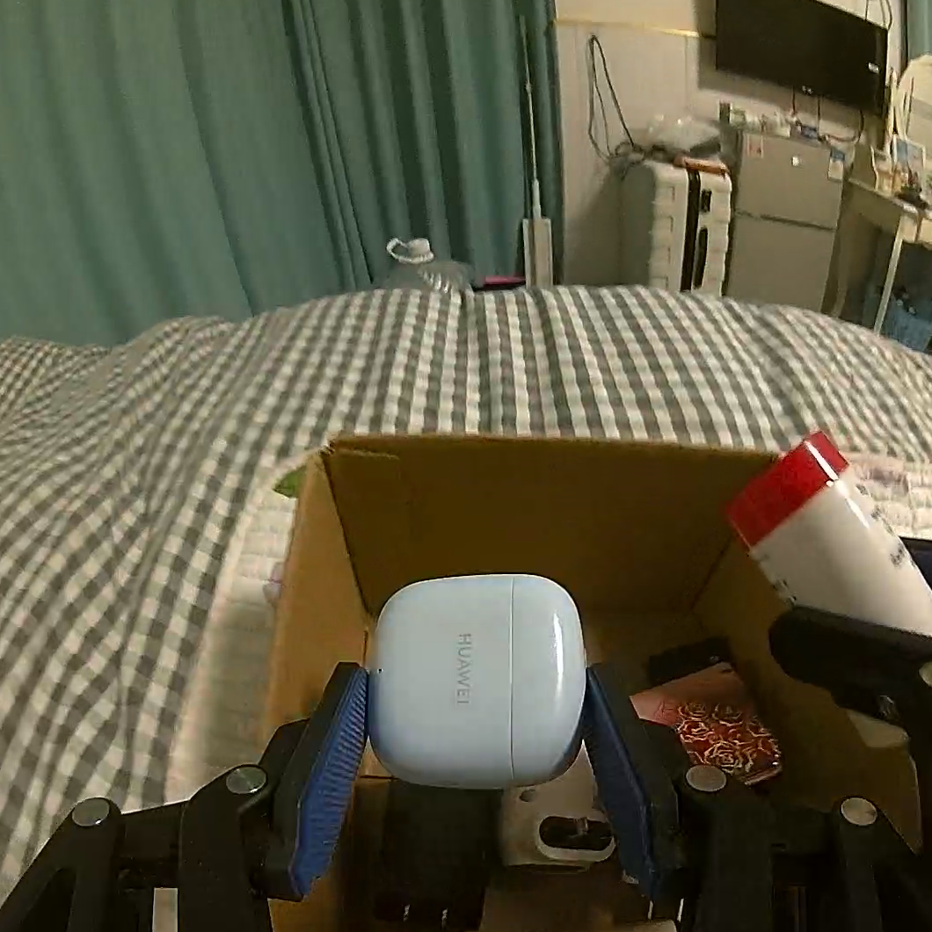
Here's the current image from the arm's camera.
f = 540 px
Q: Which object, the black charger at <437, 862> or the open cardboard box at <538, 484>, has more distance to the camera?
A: the open cardboard box
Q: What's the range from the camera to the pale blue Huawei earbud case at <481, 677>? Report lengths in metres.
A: 0.109 m
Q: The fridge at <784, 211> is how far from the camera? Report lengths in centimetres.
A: 129.7 cm
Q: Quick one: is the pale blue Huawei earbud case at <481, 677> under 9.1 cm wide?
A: yep
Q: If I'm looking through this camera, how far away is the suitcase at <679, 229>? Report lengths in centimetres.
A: 139.2 cm
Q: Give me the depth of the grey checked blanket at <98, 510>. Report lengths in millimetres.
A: 272 mm
